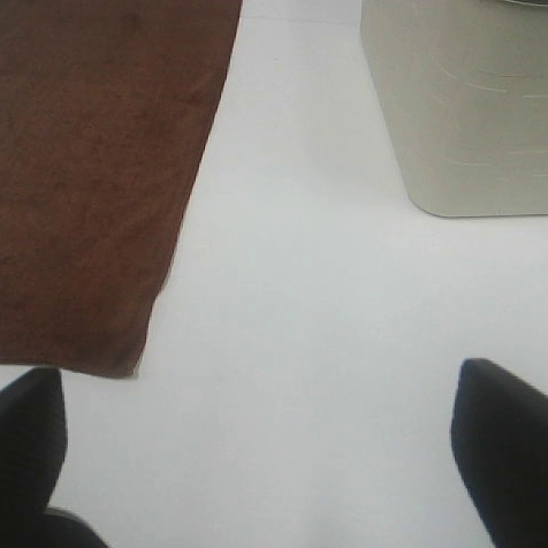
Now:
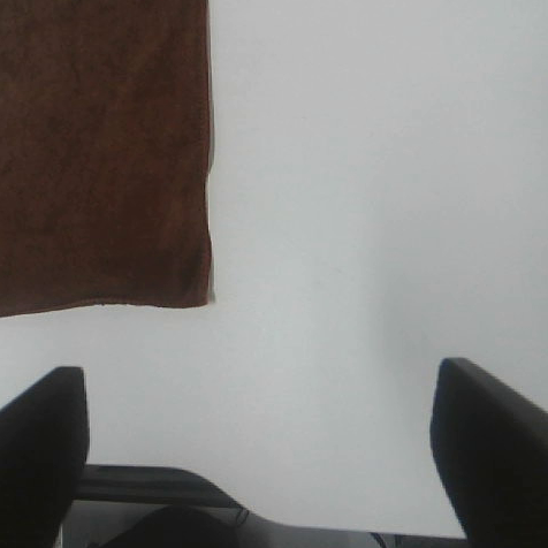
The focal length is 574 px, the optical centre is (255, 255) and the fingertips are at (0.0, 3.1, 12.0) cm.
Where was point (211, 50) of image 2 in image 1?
[182, 226]
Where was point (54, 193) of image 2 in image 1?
[35, 284]
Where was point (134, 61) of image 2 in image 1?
[128, 220]
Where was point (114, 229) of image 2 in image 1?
[74, 315]
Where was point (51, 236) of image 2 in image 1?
[19, 311]
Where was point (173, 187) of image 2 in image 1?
[130, 296]
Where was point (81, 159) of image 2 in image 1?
[65, 267]
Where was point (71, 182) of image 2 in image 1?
[52, 279]
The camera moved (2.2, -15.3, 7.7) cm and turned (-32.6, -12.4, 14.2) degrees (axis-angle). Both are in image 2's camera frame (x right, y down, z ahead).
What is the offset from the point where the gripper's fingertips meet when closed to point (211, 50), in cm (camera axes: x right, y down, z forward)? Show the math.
In image 1: (182, 226)
Lens distortion: small
Corrected for the turn = (182, 226) rotated by (32.6, 12.4, -14.2) degrees = (254, -142)
Parallax in y = -142 − 50 = -192 px
Pixels from centre = -142 − 255 = -397 px
Depth = (focal length × move down − pixels from centre × move ahead) ÷ parallax = (574 × (-15.3) − (-397) × 7.7) ÷ (-192) = (-8782.2 − (-3056.9)) ÷ (-192) = -5725.3 ÷ (-192) = 29.8 cm
Right of the camera = (x − centre x) × depth ÷ focal length = (211 − 255) × 29.8 ÷ 574 = -2.3 cm
Down from the camera = (y − centre y) × depth ÷ focal length = (50 − 255) × 29.8 ÷ 574 = -10.6 cm
Offset = (right, down, depth) − fingertips = (-2.3, -10.6, 29.8) − (0.0, 3.1, 12.0) = (-2.3, -13.7, 17.8) cm
Between the fingers? no
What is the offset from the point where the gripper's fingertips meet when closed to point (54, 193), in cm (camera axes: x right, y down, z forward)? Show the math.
In image 1: (35, 284)
Lens distortion: small
Corrected for the turn = (35, 284) rotated by (32.6, 12.4, -14.2) degrees = (125, -16)
Parallax in y = -16 − 193 = -209 px
Pixels from centre = -16 − 255 = -271 px
Depth = (focal length × move down − pixels from centre × move ahead) ÷ parallax = (574 × (-15.3) − (-271) × 7.7) ÷ (-209) = (-8782.2 − (-2086.7)) ÷ (-209) = -6695.5 ÷ (-209) = 32.0 cm
Right of the camera = (x − centre x) × depth ÷ focal length = (54 − 255) × 32.0 ÷ 574 = -11.2 cm
Down from the camera = (y − centre y) × depth ÷ focal length = (193 − 255) × 32.0 ÷ 574 = -3.5 cm
Offset = (right, down, depth) − fingertips = (-11.2, -3.5, 32.0) − (0.0, 3.1, 12.0) = (-11.2, -6.6, 20.0) cm
Between the fingers? no
